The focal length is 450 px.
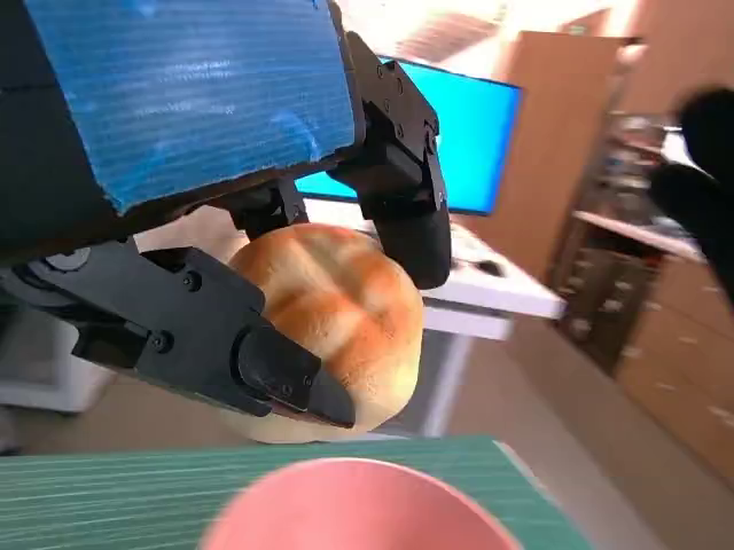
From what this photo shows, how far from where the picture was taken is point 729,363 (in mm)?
2104

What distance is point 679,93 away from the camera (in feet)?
9.174

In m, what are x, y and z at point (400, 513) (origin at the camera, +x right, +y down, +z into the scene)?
(0.027, 0.178, 0.338)

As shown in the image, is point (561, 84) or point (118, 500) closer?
point (118, 500)

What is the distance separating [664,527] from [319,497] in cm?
188.8

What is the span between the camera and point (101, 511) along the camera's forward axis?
355mm

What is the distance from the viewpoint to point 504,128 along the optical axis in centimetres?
135.4

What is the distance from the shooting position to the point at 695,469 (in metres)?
2.059

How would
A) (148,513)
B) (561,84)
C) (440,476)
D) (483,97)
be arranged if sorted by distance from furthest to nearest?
(561,84) > (483,97) > (440,476) > (148,513)

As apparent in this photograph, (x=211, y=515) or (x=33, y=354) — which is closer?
(x=211, y=515)

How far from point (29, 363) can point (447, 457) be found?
62.38 inches

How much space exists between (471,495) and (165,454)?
1.039 ft

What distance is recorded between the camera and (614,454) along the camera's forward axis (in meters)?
2.023

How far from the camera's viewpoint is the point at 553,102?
341.6 cm

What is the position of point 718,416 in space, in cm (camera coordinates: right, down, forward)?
(166.1, 65.3, 209.6)

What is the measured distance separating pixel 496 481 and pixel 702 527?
1.770m

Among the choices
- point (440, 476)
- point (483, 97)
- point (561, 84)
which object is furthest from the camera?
point (561, 84)

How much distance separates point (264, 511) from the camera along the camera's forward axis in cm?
28.9

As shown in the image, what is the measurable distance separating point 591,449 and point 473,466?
182.9 centimetres

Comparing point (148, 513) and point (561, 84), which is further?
point (561, 84)

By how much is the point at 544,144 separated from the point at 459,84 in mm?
2500

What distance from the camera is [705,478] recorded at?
2.005m

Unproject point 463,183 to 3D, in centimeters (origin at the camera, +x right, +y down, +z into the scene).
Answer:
(30.3, -29.1, 138.8)
